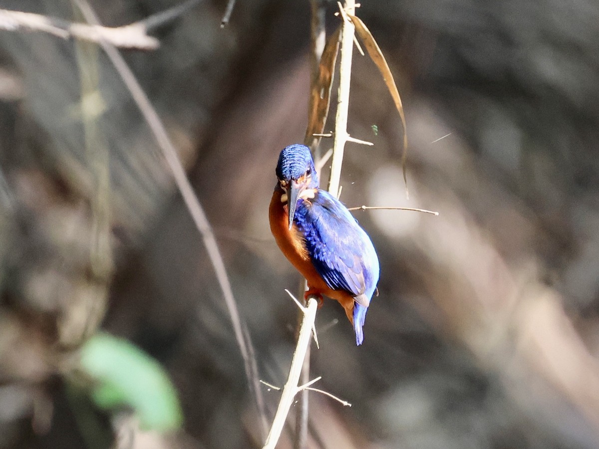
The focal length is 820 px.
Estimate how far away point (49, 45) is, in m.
0.60
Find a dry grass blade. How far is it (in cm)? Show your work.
Position in the image: (387, 79)
Endpoints: (354, 16), (407, 194)
Size in pixels = sqrt((407 - 354)**2 + (194 - 16)**2) = 186 px
Actual size ~ 9.0 cm
Depth = focal length * actual size / size in pixels = 820 * 9.0 / 186 = 39.7 cm
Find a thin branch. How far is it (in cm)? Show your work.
Position in the image: (393, 208)
Endpoints: (347, 208), (438, 213)
Size in pixels = sqrt((438 - 347)**2 + (213 - 208)**2) = 91 px
Actual size ~ 4.3 cm
Depth = focal length * actual size / size in pixels = 820 * 4.3 / 91 = 38.7 cm
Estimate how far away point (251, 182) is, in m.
0.58
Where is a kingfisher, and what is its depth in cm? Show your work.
Position in the image: (322, 237)
Endpoints: (279, 154), (362, 341)
Size in pixels = sqrt((362 - 279)**2 + (341 - 154)**2) = 205 px
Actual size ~ 10.4 cm
Depth = focal length * actual size / size in pixels = 820 * 10.4 / 205 = 41.6 cm
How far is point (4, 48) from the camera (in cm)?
60.4
